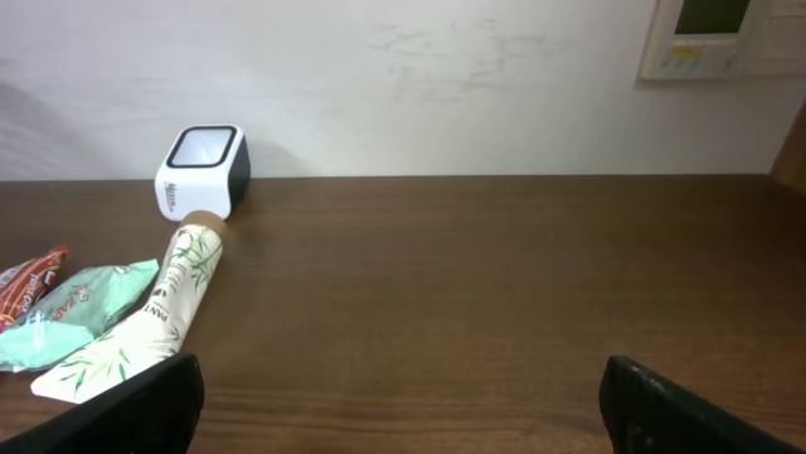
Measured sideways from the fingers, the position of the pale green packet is 24.6 cm left.
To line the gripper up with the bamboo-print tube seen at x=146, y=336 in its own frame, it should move 18.2 cm left and 12.2 cm down.
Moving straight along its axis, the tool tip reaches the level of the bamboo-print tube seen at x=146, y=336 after 15.9 cm.
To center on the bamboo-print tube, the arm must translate left.
